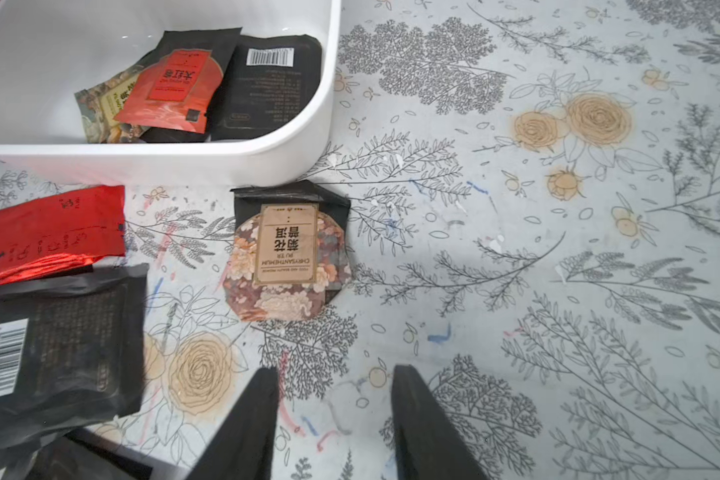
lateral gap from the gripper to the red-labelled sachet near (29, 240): left: 18.5 cm
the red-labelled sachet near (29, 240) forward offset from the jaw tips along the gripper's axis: 10.4 cm
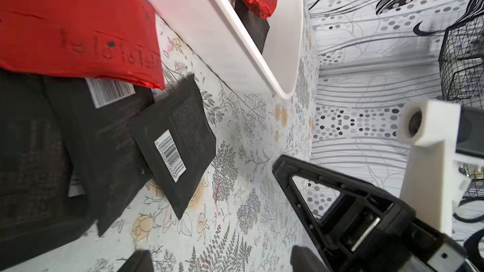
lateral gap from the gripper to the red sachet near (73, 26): left: 6.1 cm
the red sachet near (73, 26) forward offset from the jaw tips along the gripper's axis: 4.3 cm
